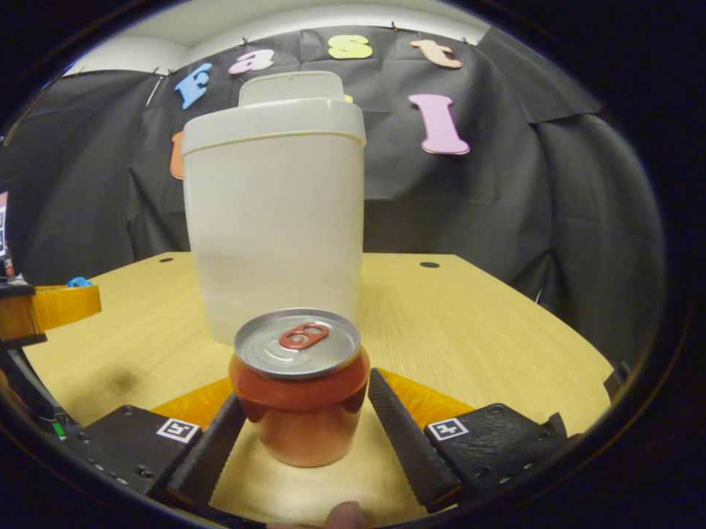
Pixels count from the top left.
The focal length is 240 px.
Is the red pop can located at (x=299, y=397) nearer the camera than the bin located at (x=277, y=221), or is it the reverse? the red pop can
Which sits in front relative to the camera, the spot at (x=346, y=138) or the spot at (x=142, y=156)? the spot at (x=346, y=138)
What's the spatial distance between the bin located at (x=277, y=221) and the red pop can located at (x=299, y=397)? 17.2 cm
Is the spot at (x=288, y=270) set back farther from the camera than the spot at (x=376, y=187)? no
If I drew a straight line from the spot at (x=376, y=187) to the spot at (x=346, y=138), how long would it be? 55.9 cm
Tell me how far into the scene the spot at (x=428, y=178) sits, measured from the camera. 69.3 cm
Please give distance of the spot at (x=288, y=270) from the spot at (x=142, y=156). 124.6 cm
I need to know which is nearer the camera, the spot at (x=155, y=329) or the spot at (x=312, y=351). the spot at (x=312, y=351)
